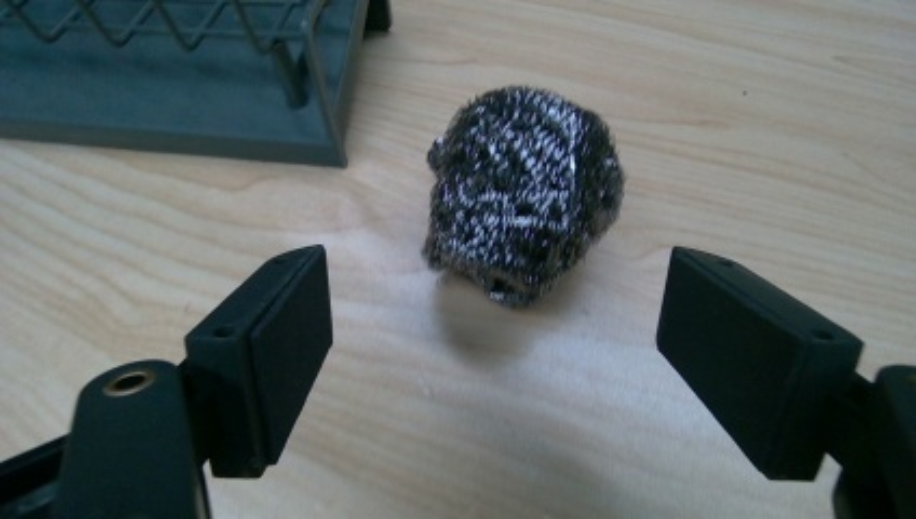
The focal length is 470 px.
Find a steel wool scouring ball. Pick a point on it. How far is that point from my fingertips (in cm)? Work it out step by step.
Where the fingertips would meet: at (494, 286), depth ≈ 11.2 cm
Steel wool scouring ball: at (526, 197), depth ≈ 12.3 cm
Ahead = object depth - fingertip depth = 12.3 - 11.2 = 1.1 cm
Right of the fingertips ≈ 0.9 cm
Down from the fingertips ≈ -2.3 cm
Straight-line distance = √(ahead² + right² + down²) = √(1.1² + 0.9² + (-2.3)²) = 2.7 cm
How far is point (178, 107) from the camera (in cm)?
18.7
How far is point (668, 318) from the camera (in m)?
0.098
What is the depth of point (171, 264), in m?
0.170
